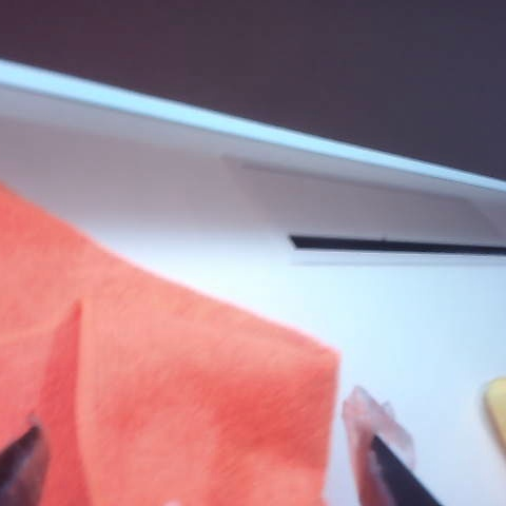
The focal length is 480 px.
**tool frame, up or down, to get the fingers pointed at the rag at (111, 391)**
down

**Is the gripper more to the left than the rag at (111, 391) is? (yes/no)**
No

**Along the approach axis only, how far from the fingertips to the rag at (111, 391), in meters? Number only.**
0.067

